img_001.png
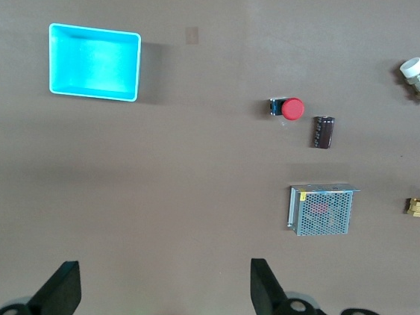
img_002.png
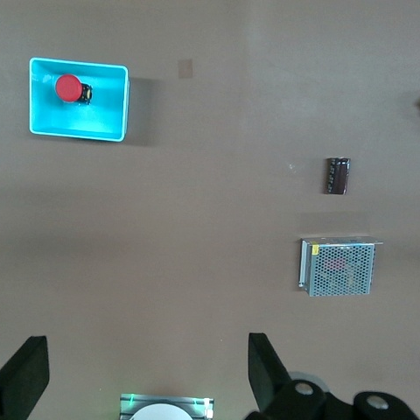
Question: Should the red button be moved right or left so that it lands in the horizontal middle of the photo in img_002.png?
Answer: right

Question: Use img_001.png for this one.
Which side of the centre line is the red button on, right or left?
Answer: right

